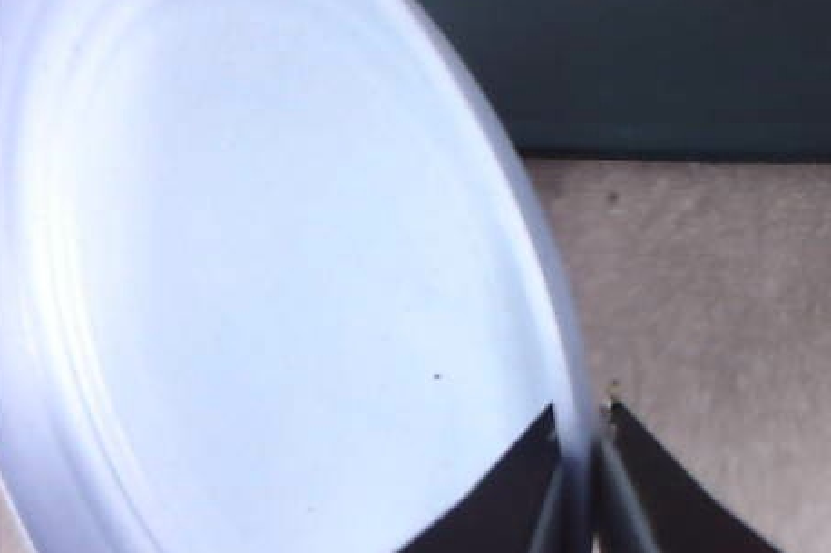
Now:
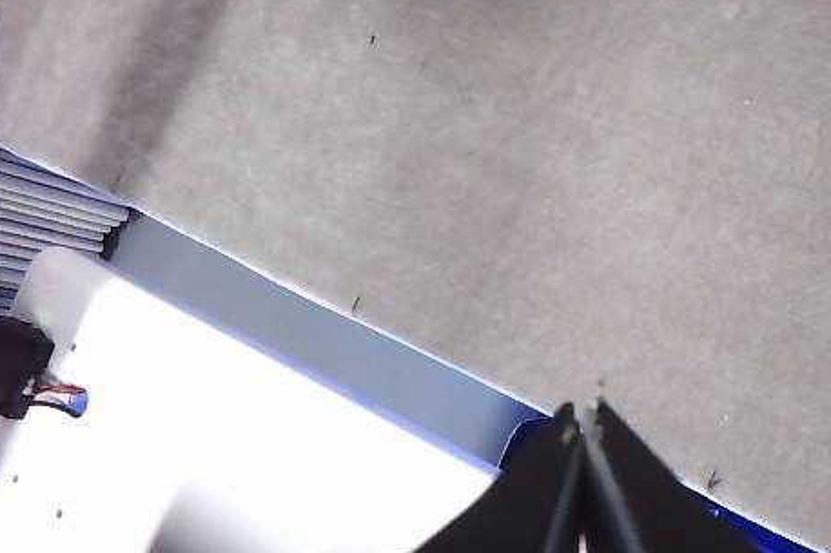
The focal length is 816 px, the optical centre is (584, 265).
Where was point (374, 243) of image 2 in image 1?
out of view
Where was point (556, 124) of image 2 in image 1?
hidden
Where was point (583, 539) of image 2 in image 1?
on the gripper
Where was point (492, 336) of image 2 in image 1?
out of view
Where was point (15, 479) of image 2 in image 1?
out of view
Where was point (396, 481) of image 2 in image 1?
out of view
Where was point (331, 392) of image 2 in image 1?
out of view
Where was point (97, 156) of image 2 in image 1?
out of view
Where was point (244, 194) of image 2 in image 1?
out of view
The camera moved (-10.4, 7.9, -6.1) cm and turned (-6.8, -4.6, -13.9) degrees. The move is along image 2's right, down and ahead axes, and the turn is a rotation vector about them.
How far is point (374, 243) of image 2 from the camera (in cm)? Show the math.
Same point in image 1: out of view, so can't triangulate
Depth by eye ≈ 45.8 cm
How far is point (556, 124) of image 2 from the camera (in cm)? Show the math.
Same point in image 1: hidden, so can't triangulate
Depth by eye ≈ 42.7 cm
